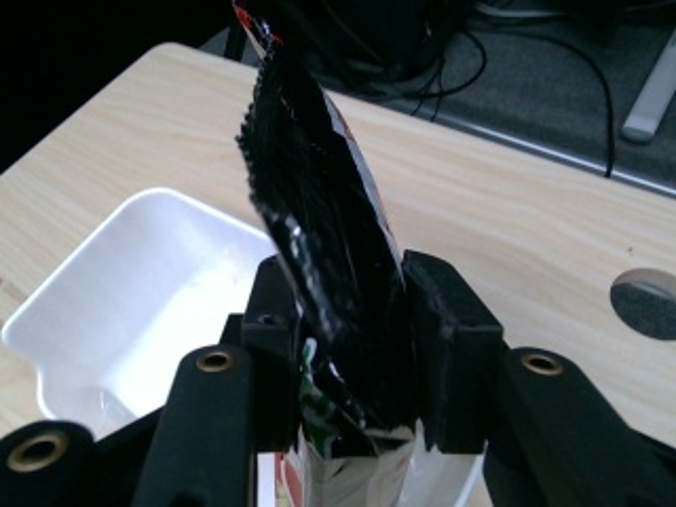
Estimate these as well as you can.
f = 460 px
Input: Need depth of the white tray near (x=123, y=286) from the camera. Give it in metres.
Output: About 0.288 metres
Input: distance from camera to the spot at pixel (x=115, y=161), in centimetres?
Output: About 42.7 centimetres
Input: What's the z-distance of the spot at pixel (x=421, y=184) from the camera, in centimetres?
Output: About 36.3 centimetres
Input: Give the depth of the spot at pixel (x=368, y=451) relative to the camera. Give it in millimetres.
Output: About 78 millimetres
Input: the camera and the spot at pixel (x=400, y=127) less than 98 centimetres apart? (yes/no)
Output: Yes
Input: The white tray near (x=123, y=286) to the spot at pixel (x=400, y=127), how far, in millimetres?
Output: About 256 millimetres
